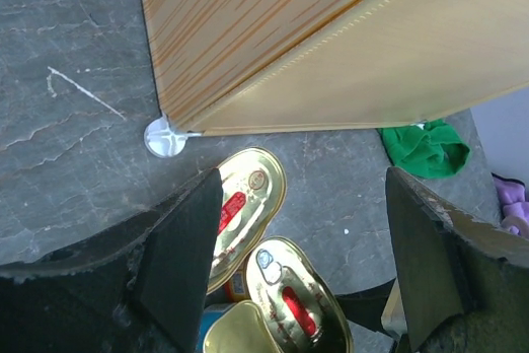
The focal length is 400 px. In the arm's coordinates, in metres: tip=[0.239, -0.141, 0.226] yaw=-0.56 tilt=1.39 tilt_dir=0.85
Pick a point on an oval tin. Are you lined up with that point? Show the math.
Oval tin: pixel (303, 313)
Where the gripper would land if lowered straight down: (116, 244)
Error right in the image ≈ 0.155 m
Error up in the image ≈ -0.048 m
Image right, in the arm's axes = (cos(yaw), sin(yaw)) = (cos(-0.56), sin(-0.56)) = (0.847, -0.531)
Image up, in the arm's axes = (-sin(yaw), cos(yaw)) = (0.531, 0.847)
Move = error right · image right + error up · image up = 0.155 · (0.847, -0.531) + (-0.048) · (0.531, 0.847) = (0.106, -0.123) m
Target = tip + move = (0.239, -0.141) + (0.106, -0.123) = (0.345, -0.264) m
Distance to move = √(0.106² + (-0.123)²) = 0.162 m
Lined up (within 0.02 m)? 0.162 ≥ 0.02, so no
